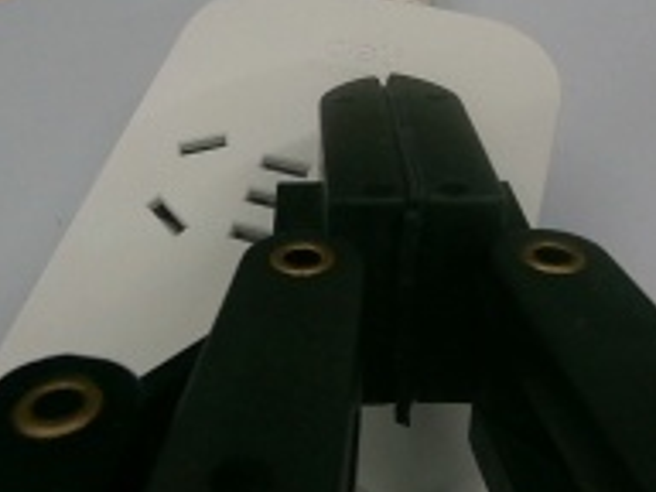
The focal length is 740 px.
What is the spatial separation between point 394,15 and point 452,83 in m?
0.02

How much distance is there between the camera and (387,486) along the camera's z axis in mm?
85

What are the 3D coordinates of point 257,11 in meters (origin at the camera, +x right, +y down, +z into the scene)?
(-0.013, -0.042, 0.130)

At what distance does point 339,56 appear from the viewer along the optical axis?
12.4cm

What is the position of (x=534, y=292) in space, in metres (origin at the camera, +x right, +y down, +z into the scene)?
(0.020, 0.004, 0.073)

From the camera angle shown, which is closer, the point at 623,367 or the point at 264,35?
the point at 623,367

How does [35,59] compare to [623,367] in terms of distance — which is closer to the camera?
[623,367]

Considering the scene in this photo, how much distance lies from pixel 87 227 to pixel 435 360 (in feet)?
0.19

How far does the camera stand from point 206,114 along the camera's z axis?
12.0cm

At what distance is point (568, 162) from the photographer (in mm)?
154

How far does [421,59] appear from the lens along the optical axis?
0.404 feet

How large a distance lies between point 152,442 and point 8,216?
10.3cm

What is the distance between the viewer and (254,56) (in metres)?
0.12

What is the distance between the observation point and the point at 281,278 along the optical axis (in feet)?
0.24

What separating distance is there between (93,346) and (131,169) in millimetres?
29

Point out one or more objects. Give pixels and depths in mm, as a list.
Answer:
- power strip (210, 196): 112 mm

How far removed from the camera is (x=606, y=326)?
0.223 feet

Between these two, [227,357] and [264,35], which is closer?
[227,357]
